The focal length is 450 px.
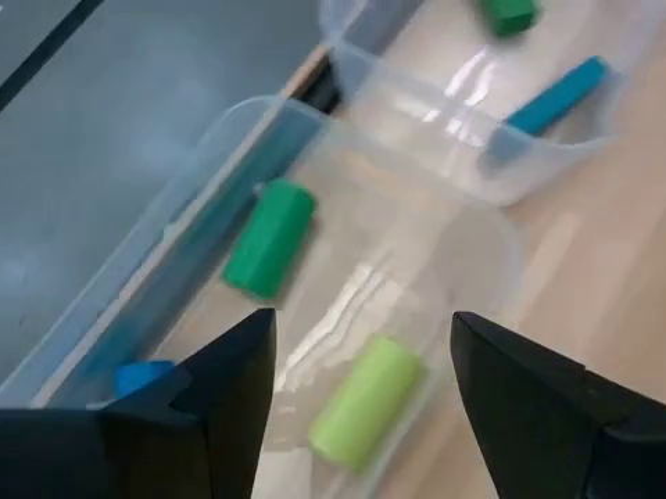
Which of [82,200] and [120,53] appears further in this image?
[120,53]

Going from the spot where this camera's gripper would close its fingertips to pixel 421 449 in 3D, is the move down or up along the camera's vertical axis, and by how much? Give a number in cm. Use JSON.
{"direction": "down", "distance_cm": 8.1}

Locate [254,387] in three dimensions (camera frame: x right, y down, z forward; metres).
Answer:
(-0.015, 0.026, 0.083)

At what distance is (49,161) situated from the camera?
51.81 inches

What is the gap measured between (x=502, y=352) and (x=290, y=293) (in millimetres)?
180

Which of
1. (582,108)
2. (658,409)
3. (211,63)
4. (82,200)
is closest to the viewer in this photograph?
(658,409)

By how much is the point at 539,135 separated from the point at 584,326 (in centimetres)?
10.8

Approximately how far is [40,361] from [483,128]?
217 mm

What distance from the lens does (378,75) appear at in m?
0.210

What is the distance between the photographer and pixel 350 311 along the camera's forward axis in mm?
249

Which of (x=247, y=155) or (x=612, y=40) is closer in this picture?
(x=247, y=155)

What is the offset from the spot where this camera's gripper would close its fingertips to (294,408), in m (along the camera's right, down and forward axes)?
(-0.025, 0.064, 0.125)

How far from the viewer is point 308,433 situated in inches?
9.10

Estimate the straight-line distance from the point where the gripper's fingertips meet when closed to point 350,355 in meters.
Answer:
0.138

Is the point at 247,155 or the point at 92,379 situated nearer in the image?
the point at 92,379

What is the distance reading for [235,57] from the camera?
4.540ft

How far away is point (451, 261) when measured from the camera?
255 mm

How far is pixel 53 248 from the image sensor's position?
48.53 inches

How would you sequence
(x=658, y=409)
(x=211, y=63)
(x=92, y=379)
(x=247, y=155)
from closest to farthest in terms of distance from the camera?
(x=658, y=409), (x=92, y=379), (x=247, y=155), (x=211, y=63)

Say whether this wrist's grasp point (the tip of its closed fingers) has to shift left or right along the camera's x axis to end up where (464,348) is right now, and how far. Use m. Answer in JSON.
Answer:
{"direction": "right", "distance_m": 0.023}

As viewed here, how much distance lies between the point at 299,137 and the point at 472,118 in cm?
11.0

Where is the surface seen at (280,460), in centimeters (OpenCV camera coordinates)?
(-2.7, 10.9, 22.8)

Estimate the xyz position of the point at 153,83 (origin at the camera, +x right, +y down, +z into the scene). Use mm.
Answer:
(-562, -518, 1376)

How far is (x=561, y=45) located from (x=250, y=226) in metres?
0.230

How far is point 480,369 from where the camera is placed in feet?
0.294

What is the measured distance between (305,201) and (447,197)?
8.5 centimetres

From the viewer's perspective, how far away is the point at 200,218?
242 mm
